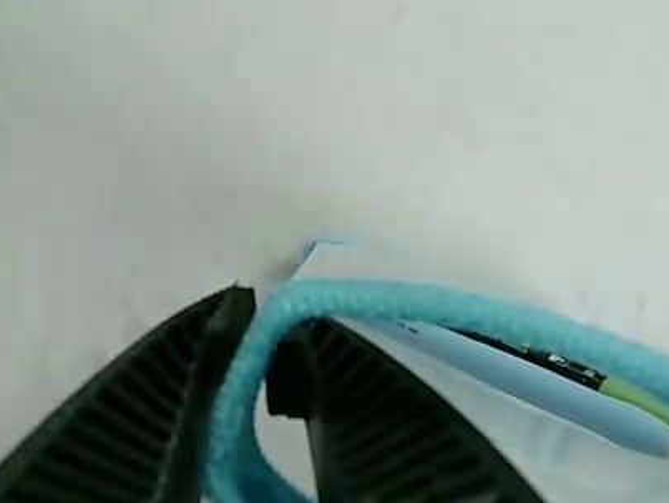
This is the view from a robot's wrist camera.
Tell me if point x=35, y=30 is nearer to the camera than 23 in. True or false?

true

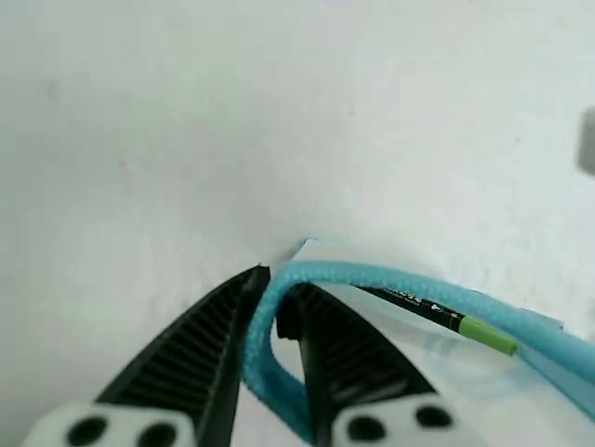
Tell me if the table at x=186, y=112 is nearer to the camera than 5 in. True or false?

false

